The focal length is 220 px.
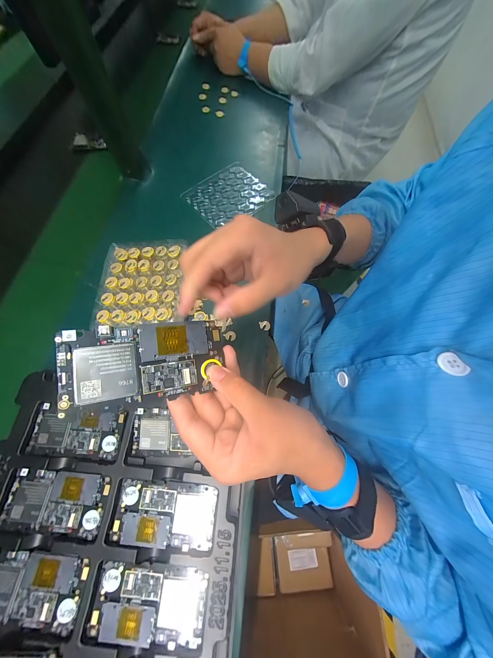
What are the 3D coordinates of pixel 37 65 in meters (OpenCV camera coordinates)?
(-0.726, -0.912, 0.746)

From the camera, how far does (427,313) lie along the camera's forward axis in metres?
0.19

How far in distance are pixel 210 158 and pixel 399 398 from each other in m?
0.63

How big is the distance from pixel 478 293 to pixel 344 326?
149mm

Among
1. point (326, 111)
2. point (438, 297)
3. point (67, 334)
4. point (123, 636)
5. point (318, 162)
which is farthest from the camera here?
point (318, 162)

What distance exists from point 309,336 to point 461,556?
0.33m

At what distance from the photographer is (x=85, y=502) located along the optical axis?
11.02 inches

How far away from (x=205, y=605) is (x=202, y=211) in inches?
23.81

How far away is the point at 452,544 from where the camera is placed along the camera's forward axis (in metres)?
0.17

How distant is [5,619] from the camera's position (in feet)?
0.79

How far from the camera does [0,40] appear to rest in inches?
27.25

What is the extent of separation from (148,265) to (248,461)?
1.143 feet

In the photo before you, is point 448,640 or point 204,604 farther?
point 204,604

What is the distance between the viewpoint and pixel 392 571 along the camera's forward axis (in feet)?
0.64

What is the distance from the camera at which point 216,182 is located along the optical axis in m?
0.48

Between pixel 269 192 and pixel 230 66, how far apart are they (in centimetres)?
50.6

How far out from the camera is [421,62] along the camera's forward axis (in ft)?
1.85

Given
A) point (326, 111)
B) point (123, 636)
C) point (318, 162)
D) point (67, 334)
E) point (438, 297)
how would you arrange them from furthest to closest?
1. point (318, 162)
2. point (326, 111)
3. point (123, 636)
4. point (438, 297)
5. point (67, 334)

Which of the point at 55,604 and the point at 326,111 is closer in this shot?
the point at 55,604

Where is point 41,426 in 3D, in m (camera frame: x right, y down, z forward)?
(-0.290, 0.138, 0.305)

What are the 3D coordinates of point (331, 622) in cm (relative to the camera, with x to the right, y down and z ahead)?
(21.3, 73.8, 54.1)

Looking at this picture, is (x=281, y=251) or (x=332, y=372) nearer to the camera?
(x=281, y=251)

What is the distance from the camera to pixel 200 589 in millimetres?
250
